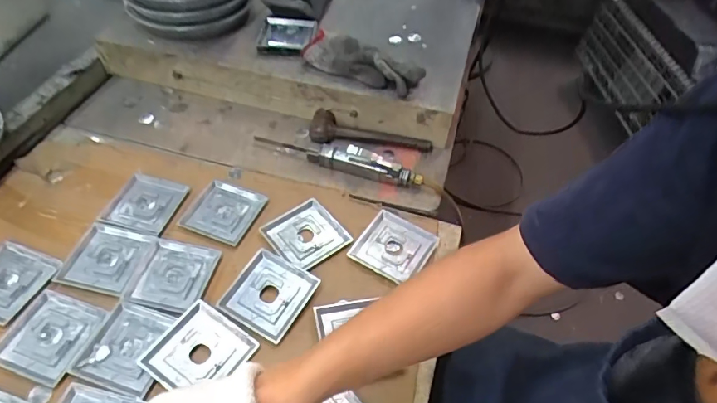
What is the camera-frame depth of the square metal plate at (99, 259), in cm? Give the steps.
Edge pixels: (54, 280), (157, 238)
Real span across the line of sight ≈ 14.0 cm
Span in pixels = sqrt((157 - 54)^2 + (280 - 238)^2) = 111 px
Focal length ≈ 460 px
Distance = focal length * real span / span in pixels = 460 * 14.0 / 111 = 58.0 cm
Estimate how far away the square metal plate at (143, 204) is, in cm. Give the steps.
Edge pixels: (97, 219), (189, 187)
Real span across the line of sight ≈ 13.5 cm
Span in pixels = sqrt((189 - 97)^2 + (219 - 187)^2) = 97 px
Distance = focal length * real span / span in pixels = 460 * 13.5 / 97 = 64.0 cm
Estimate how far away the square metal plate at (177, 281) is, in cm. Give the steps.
Edge pixels: (122, 299), (220, 252)
Real span across the line of sight ≈ 13.4 cm
Span in pixels = sqrt((220 - 122)^2 + (299 - 252)^2) = 109 px
Distance = focal length * real span / span in pixels = 460 * 13.4 / 109 = 56.6 cm
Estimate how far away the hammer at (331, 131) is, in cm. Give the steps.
Edge pixels: (313, 115), (430, 152)
Real span across the line of sight ≈ 19.2 cm
Span in pixels = sqrt((430 - 313)^2 + (152 - 115)^2) = 123 px
Distance = focal length * real span / span in pixels = 460 * 19.2 / 123 = 71.8 cm
